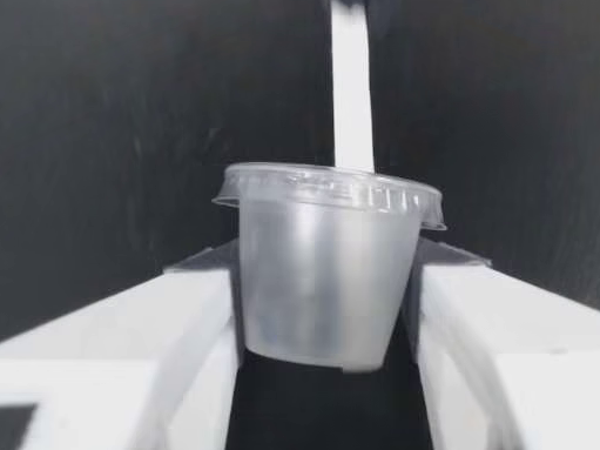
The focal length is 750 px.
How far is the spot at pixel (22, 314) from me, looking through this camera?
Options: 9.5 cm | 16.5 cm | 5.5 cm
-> 16.5 cm
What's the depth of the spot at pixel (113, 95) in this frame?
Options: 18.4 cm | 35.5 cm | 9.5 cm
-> 18.4 cm
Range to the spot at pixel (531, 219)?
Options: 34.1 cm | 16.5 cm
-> 16.5 cm
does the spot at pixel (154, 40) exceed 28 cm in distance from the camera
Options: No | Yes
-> No
